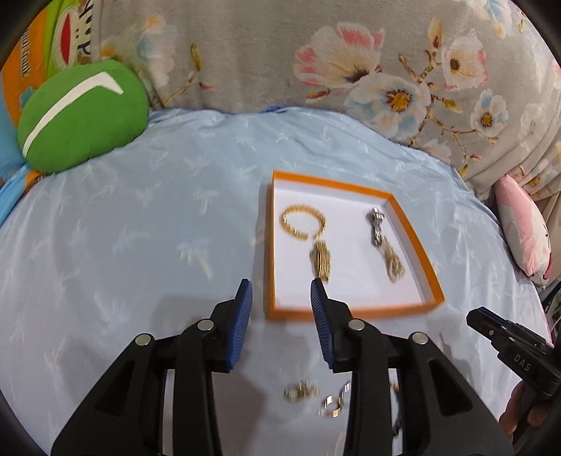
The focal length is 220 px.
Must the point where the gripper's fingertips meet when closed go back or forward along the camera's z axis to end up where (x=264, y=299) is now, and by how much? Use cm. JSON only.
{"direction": "forward", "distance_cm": 6.8}

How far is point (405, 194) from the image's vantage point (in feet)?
1.310

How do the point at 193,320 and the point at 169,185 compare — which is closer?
the point at 193,320

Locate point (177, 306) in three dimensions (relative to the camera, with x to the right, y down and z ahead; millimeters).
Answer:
(-94, 72, 173)

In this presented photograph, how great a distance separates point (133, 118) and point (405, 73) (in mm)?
620

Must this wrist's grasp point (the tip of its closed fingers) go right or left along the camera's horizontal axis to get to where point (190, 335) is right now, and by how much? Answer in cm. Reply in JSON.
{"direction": "left", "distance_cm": 3.3}

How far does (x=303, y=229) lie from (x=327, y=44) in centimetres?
38.8

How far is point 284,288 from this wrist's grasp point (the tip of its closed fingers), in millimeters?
84

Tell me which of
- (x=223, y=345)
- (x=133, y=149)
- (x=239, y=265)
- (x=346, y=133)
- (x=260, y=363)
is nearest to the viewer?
(x=223, y=345)

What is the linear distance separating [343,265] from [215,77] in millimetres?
465

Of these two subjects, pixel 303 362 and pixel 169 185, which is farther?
pixel 169 185

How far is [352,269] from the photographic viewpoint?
0.800ft

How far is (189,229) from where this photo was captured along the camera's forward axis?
0.238 meters

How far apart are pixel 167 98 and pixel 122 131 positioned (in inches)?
5.88

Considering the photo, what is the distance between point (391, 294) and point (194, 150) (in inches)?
14.81

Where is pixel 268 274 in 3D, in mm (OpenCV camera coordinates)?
(-13, 48, 219)

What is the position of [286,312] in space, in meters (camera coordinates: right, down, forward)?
(0.005, 0.068, 0.165)

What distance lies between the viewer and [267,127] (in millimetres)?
430

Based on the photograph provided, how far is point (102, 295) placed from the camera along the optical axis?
0.501ft

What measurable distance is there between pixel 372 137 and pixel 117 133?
0.577 meters

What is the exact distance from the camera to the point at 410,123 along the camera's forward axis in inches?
17.49

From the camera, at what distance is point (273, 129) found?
42.7cm

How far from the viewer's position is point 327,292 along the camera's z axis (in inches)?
8.52

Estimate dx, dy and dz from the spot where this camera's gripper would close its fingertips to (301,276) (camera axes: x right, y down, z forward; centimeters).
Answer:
(2.3, 1.7, 9.5)

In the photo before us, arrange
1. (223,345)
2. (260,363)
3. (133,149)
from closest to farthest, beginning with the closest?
1. (223,345)
2. (260,363)
3. (133,149)

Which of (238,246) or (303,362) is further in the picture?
(238,246)

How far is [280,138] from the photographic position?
41.5 cm
